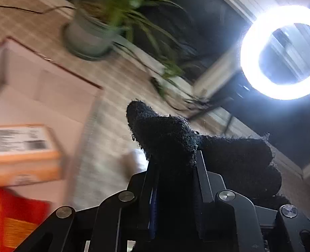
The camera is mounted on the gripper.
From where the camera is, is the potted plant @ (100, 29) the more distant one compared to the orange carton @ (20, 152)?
Yes.
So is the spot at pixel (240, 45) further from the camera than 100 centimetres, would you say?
No.
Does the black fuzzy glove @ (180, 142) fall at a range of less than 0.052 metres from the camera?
No.
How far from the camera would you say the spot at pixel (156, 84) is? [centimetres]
It's about 59.8 centimetres away.
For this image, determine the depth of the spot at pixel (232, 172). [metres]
Depth: 0.124 metres.
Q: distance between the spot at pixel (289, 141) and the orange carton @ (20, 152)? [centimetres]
Best guess: 102.2 centimetres.
